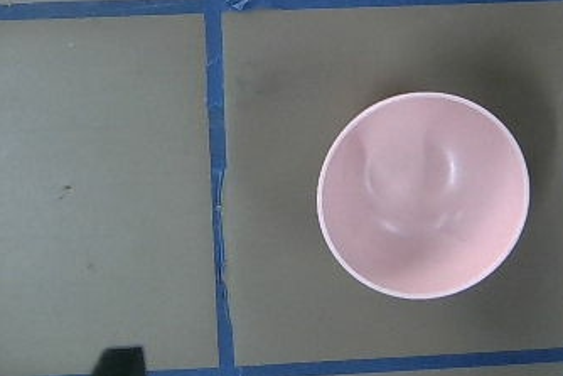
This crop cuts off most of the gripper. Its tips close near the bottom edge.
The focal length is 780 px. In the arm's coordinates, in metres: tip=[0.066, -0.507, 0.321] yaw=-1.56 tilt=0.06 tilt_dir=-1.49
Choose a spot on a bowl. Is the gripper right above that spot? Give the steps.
Bowl: pixel (425, 174)
Spot straight below the gripper: (313, 123)
Error right in the picture ≈ 0.069 m
Error up in the picture ≈ -0.035 m
Picture right, in the arm's axes = (cos(yaw), sin(yaw)) = (cos(-1.56), sin(-1.56)) = (0.011, -1.000)
Picture up, in the arm's axes = (-sin(yaw), cos(yaw)) = (1.000, 0.011)
Move = error right · picture right + error up · picture up = 0.069 · (0.011, -1.000) + (-0.035) · (1.000, 0.011) = (-0.034, -0.069) m
Target = tip + move = (0.066, -0.507) + (-0.034, -0.069) = (0.032, -0.576) m
Distance to move = √((-0.034)² + (-0.069)²) = 0.077 m
Lined up (within 0.02 m)? 0.077 ≥ 0.02, so no
